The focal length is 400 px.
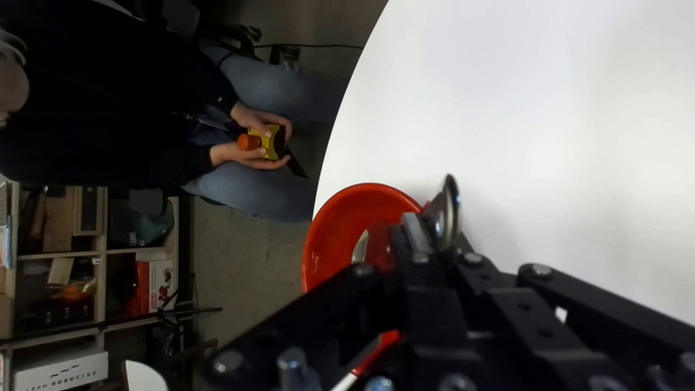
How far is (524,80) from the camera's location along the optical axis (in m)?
0.308

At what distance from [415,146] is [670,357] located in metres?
0.296

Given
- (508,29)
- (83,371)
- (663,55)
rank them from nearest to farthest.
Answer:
(663,55) → (508,29) → (83,371)

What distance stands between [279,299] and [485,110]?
4.656 ft

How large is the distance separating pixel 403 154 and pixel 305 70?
664mm

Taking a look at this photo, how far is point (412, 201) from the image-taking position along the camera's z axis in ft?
1.005

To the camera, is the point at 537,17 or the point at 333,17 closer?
the point at 537,17

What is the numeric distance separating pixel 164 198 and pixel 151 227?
3.002 feet

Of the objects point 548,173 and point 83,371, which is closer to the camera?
point 548,173

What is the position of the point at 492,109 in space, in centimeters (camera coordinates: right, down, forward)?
(11.9, -7.0, 32.6)

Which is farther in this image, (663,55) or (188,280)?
(188,280)

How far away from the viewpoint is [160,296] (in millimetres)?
1950

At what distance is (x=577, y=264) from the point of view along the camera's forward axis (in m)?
0.280

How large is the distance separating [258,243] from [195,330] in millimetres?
694

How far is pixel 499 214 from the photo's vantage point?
1.048ft

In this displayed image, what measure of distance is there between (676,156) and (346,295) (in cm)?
24.9

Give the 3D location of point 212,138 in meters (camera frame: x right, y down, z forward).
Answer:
(-0.338, -0.143, 1.001)

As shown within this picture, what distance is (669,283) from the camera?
0.245 m

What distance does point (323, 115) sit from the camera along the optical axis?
3.395 ft

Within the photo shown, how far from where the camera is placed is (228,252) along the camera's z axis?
6.142 feet

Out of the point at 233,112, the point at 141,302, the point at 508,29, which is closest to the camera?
the point at 508,29

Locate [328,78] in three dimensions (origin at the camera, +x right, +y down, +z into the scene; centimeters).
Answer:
(-4.6, -29.9, 101.9)

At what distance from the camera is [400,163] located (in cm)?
38.8
